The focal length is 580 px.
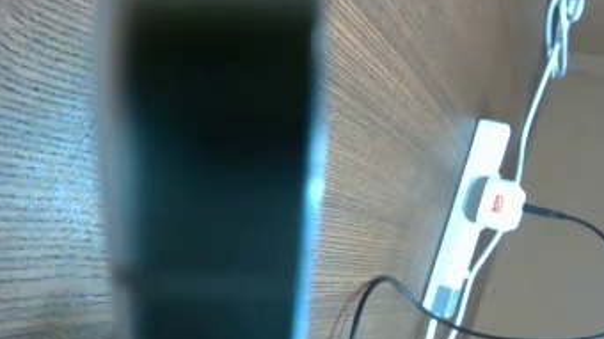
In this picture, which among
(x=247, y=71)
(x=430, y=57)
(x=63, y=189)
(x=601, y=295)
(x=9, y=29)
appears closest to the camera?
(x=247, y=71)

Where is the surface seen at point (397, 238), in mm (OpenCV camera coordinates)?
(71, 54, 454)

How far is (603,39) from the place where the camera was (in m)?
0.883

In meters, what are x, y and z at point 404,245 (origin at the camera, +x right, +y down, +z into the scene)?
(0.081, 0.062, 0.478)

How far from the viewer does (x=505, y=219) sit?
57.6 centimetres

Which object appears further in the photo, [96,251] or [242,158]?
[96,251]

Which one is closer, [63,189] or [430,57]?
[63,189]

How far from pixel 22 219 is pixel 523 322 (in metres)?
0.903

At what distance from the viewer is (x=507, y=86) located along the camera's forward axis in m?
0.683

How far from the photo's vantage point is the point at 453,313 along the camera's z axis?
636 millimetres

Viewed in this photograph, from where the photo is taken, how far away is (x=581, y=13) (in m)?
0.817

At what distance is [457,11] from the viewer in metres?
0.446

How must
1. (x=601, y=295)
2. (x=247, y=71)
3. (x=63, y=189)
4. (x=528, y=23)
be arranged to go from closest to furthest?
(x=247, y=71) < (x=63, y=189) < (x=528, y=23) < (x=601, y=295)

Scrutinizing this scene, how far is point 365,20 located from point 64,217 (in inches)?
7.97

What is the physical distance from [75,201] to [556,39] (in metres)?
0.809

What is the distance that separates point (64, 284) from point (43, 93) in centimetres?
5.9

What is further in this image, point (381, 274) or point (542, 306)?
point (542, 306)

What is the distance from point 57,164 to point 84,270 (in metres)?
0.038

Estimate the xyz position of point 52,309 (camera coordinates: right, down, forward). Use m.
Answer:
(-0.075, 0.042, 0.163)

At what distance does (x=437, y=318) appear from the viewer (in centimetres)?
58.9

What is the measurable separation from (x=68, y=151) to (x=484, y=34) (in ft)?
1.477

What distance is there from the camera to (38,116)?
144 millimetres

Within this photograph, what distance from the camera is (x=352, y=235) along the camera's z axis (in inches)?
14.57
